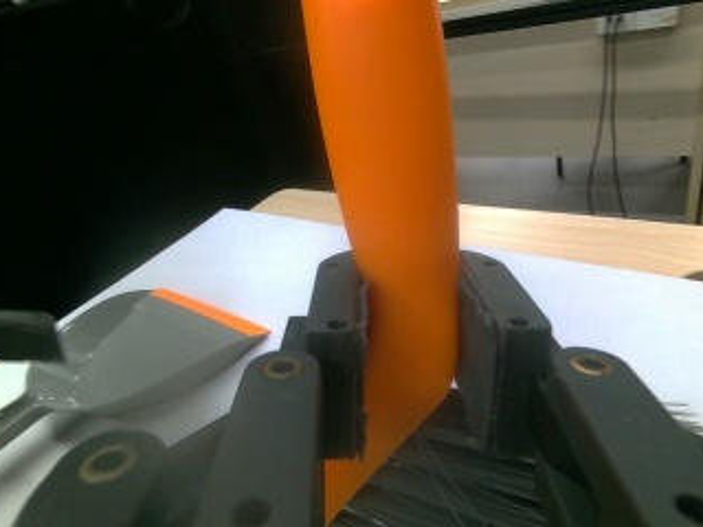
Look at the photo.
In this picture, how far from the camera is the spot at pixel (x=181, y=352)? 403 mm
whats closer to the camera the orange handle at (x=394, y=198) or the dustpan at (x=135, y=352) The orange handle
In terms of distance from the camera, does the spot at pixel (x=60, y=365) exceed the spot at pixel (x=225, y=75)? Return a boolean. False
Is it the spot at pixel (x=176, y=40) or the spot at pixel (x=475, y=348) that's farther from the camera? The spot at pixel (x=176, y=40)
